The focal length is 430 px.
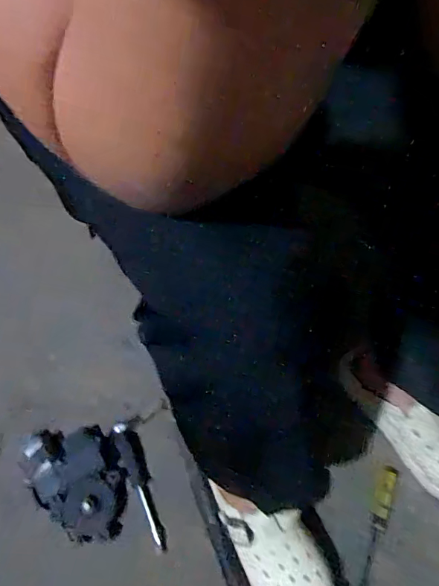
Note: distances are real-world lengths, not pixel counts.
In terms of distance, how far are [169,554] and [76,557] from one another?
131mm

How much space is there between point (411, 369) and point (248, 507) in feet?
0.889

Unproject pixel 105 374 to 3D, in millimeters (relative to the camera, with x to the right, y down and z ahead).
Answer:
(-194, 139, 734)

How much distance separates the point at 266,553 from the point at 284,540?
0.029 meters

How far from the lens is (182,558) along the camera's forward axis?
59.1cm

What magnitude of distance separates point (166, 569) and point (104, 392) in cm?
27.7

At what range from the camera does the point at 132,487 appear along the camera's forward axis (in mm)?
633

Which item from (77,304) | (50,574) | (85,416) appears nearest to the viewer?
(50,574)

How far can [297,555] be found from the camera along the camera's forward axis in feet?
1.757

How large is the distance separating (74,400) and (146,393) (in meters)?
0.125

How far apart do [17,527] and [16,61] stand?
645 mm

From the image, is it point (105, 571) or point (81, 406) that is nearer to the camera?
point (105, 571)

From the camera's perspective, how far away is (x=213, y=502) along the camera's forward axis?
1.939ft

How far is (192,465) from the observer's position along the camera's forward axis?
61.5cm

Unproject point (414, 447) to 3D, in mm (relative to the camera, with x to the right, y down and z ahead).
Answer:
(274, 217, 604)

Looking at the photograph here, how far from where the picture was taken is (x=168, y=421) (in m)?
0.656

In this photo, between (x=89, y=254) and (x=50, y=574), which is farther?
(x=89, y=254)

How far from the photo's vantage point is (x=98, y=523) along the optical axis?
593mm

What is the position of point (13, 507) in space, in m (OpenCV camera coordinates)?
(-0.301, 0.313, 0.627)

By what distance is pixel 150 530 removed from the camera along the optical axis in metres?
0.604

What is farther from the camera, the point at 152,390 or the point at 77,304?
the point at 77,304

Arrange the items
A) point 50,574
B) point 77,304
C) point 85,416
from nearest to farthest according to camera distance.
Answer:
point 50,574, point 85,416, point 77,304

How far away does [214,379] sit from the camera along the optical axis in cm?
56.4
